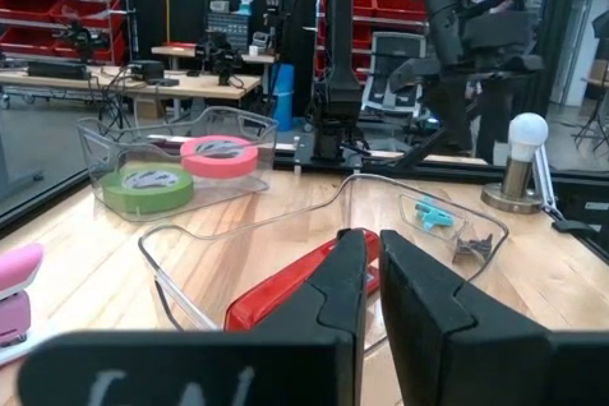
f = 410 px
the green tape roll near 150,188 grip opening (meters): 0.067
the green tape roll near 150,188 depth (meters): 0.557
